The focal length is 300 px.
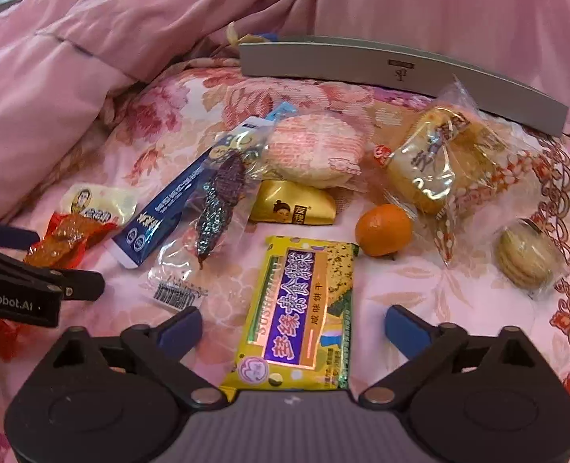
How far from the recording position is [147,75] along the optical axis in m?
0.302

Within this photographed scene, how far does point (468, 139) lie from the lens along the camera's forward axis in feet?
0.506

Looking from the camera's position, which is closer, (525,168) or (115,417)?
(115,417)

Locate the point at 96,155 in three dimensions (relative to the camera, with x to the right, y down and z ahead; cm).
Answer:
(-22.2, -9.0, 28.7)

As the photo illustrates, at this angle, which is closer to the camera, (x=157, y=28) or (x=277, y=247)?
(x=277, y=247)

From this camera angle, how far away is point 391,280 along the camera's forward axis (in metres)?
0.159

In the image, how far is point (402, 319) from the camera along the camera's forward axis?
4.26 inches

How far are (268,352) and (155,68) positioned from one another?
1.163 ft

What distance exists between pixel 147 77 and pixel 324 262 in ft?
1.054

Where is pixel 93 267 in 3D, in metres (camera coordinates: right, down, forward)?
(-0.130, 0.023, 0.168)

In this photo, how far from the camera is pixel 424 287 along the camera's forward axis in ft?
0.506

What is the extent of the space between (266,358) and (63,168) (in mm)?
318

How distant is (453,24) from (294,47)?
0.314m

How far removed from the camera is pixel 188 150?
0.271 metres

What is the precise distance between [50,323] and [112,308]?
0.149ft

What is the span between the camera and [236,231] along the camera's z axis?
17.1 centimetres

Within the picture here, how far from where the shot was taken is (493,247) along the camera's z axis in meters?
0.171

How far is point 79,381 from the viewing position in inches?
1.96

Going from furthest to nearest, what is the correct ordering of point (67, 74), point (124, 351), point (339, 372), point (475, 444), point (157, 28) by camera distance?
1. point (157, 28)
2. point (67, 74)
3. point (339, 372)
4. point (124, 351)
5. point (475, 444)

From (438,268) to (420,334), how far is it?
0.086 metres

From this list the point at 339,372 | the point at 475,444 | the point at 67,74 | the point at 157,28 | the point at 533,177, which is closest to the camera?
the point at 475,444

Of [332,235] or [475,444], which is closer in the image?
[475,444]

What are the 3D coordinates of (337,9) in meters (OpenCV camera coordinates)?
(0.081, -0.362, 0.375)
